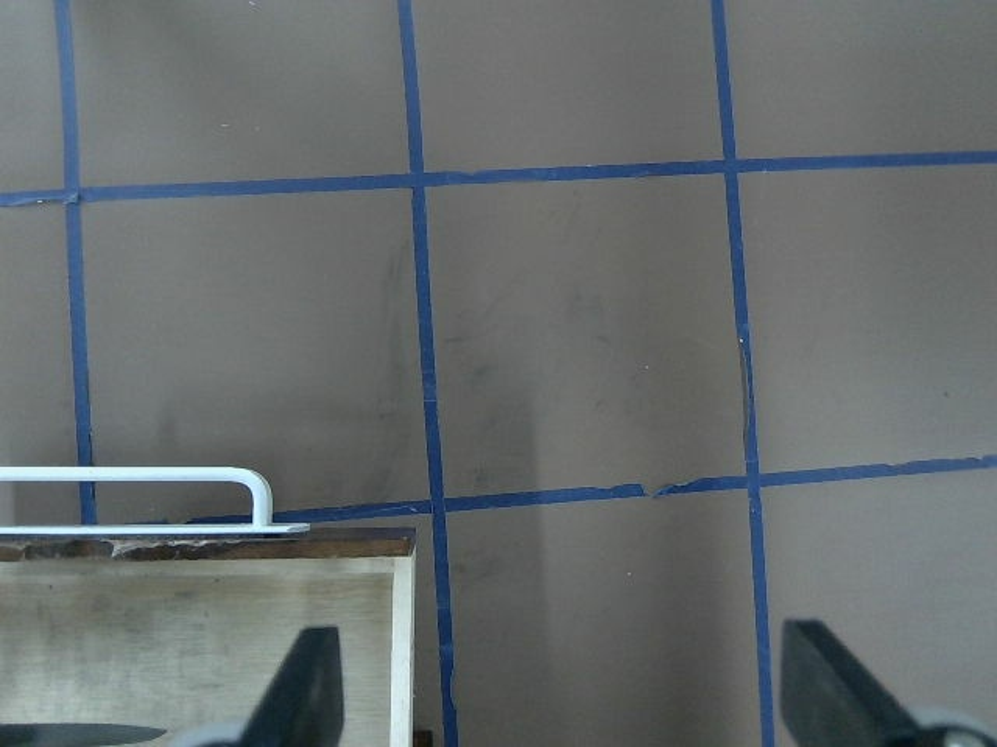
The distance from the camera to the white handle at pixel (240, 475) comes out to 37 centimetres.
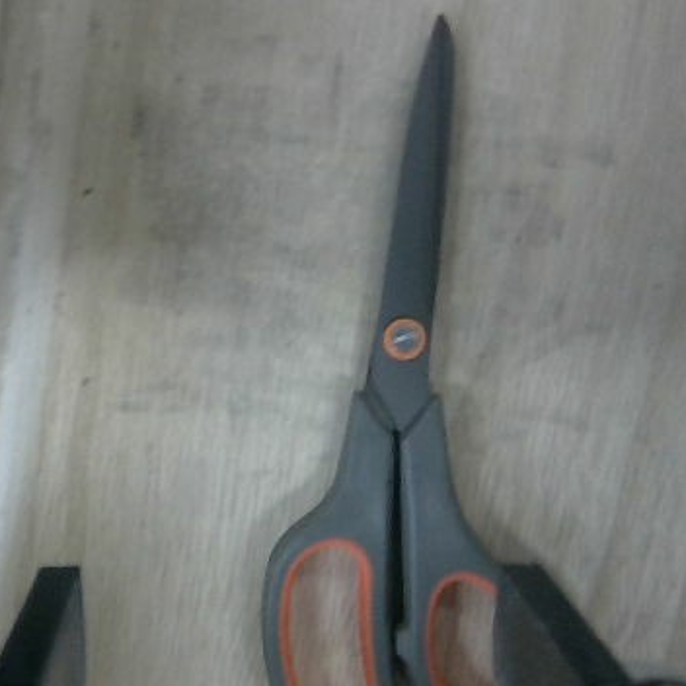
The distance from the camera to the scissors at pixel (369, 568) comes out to 22 centimetres.
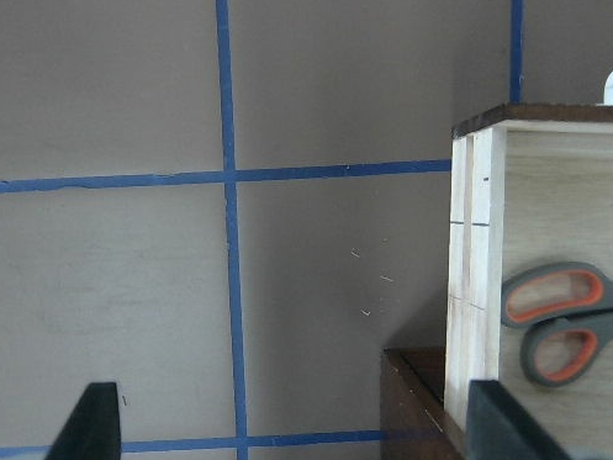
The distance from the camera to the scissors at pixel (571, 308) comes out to 37 centimetres.
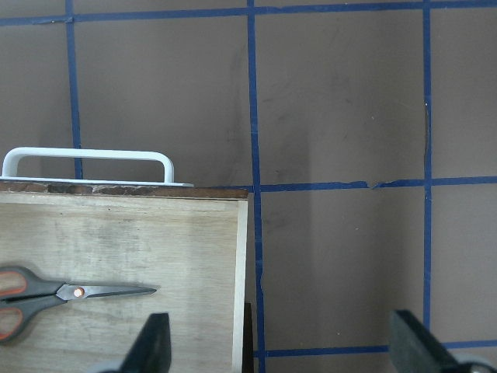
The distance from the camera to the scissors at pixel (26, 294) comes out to 36 centimetres.
